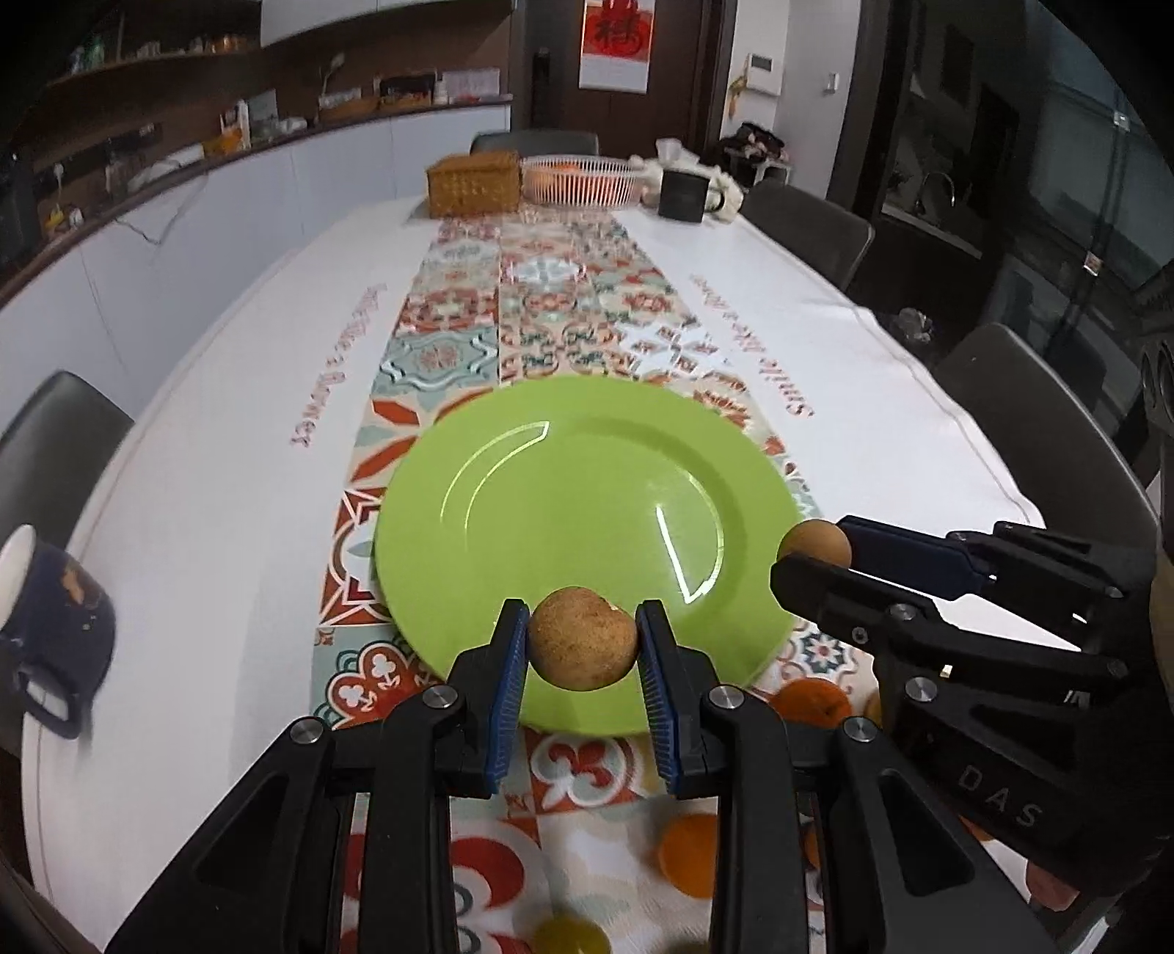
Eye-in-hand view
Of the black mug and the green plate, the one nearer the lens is the green plate.
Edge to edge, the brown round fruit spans 27 mm.
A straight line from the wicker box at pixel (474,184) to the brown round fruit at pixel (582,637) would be 780 mm long.
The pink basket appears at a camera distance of 669 mm.
